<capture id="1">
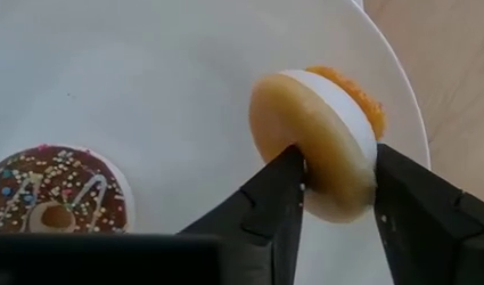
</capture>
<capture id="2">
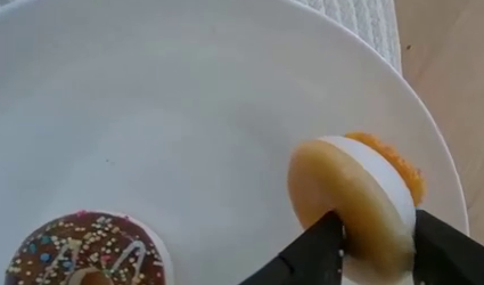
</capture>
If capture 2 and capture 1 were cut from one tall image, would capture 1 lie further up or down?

down

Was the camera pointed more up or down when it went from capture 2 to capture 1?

down

